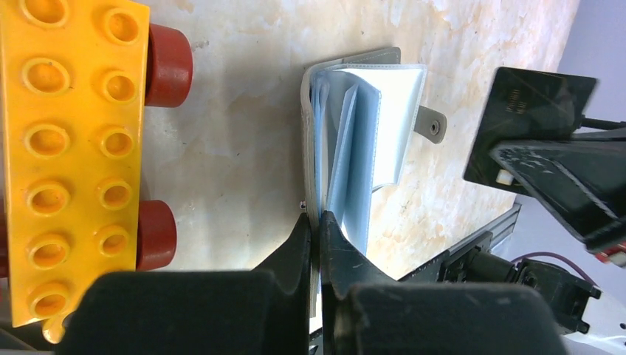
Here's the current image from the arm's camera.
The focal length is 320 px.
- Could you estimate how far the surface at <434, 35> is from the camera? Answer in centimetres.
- Approximately 25.5 cm
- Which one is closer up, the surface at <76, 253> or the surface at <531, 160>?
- The surface at <76, 253>
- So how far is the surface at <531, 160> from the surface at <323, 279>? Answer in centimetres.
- Approximately 19.5 cm
